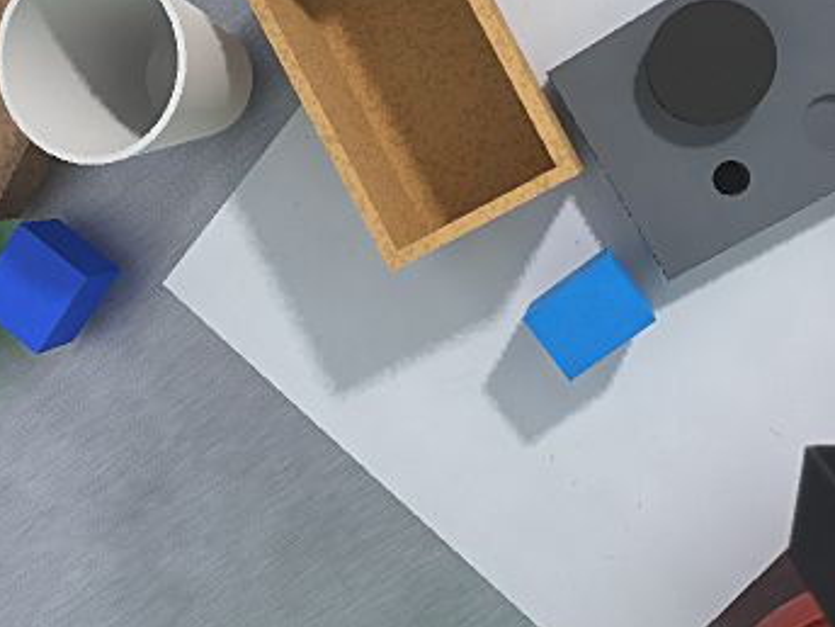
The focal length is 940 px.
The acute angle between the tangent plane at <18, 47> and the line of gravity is 8°.
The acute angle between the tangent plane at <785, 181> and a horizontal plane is 0°.
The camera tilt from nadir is 15°.
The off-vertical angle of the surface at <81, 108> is 7°.
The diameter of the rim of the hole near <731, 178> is 1.5 centimeters.
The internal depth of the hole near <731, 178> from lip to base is 1.8 centimeters.
